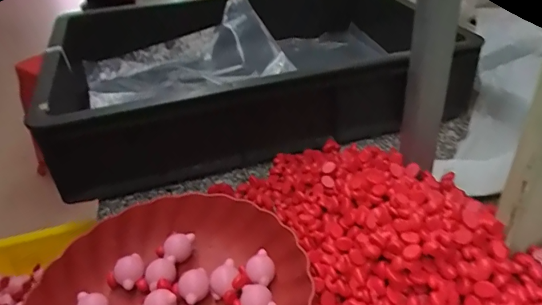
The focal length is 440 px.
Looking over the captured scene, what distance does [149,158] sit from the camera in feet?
1.917

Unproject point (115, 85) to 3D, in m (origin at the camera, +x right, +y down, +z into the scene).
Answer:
(-0.299, -0.130, 0.865)

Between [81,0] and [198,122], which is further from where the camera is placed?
[81,0]

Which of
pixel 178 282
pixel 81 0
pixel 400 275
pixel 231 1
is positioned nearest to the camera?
pixel 400 275

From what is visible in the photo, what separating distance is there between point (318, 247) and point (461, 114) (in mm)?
366

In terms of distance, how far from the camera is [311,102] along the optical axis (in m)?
0.562

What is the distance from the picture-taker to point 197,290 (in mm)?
423

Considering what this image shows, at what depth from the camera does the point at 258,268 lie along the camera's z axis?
431 mm

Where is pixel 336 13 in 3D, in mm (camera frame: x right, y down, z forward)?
(147, -310, 972)

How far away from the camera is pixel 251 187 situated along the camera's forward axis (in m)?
0.559

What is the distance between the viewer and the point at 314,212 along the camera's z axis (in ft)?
1.579

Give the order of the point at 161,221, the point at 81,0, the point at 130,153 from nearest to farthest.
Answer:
the point at 161,221 < the point at 130,153 < the point at 81,0

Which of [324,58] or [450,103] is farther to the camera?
[324,58]

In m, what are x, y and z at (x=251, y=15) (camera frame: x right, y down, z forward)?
(-0.038, -0.266, 0.852)

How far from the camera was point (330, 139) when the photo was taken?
0.602m

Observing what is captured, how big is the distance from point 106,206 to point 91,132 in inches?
4.09

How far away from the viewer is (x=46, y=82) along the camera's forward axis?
62.2 centimetres

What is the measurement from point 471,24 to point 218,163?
50.5cm

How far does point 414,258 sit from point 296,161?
244mm

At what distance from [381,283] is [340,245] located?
53 mm

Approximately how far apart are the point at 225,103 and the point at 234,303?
254 millimetres

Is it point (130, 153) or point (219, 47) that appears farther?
point (219, 47)

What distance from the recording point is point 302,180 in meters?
0.534
